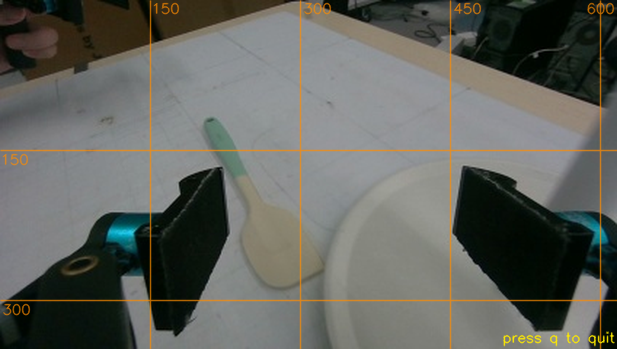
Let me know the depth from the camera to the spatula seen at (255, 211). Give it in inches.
9.3 in

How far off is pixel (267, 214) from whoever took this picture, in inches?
9.1 in

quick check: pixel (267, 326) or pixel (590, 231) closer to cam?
pixel (590, 231)

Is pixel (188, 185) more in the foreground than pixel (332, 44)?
yes

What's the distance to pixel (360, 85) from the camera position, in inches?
14.0 in

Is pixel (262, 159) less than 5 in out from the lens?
no

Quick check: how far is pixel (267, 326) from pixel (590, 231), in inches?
6.1 in

